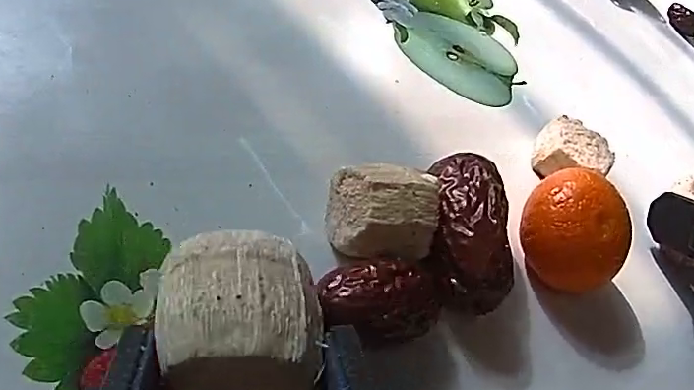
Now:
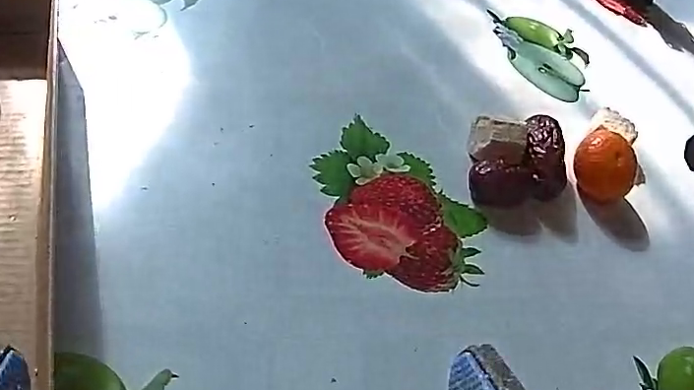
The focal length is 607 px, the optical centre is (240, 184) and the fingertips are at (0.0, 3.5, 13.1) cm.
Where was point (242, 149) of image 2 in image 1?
out of view
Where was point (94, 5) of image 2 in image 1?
out of view
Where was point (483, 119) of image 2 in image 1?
[353, 178]
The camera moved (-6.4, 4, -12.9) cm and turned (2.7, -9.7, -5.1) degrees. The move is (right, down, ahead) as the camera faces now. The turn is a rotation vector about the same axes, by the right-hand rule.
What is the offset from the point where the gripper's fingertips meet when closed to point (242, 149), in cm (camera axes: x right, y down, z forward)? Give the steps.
Match in image 1: out of view, so can't triangulate
Depth: about 26.6 cm
Right of the camera = (x - centre x) * depth / focal length = (242 - 240) * 26.6 / 607 = 0.1 cm
Down from the camera = (y - centre y) * depth / focal length = (149 - 184) * 26.6 / 607 = -1.5 cm
Offset = (right, down, depth) - fingertips = (0.1, -1.5, 26.6) - (0.0, 3.5, 13.1) = (0.1, -5.0, 13.5) cm
Would closing now pinch that exact spot? no
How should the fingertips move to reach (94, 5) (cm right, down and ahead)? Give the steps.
Match in image 1: out of view, so can't triangulate
Depth: about 32.7 cm
Right of the camera: about -8.3 cm
Down from the camera: about -10.2 cm
Offset = (right, down, depth) - fingertips = (-8.3, -10.2, 32.7) - (0.0, 3.5, 13.1) = (-8.3, -13.7, 19.6) cm
Would closing now pinch that exact spot? no
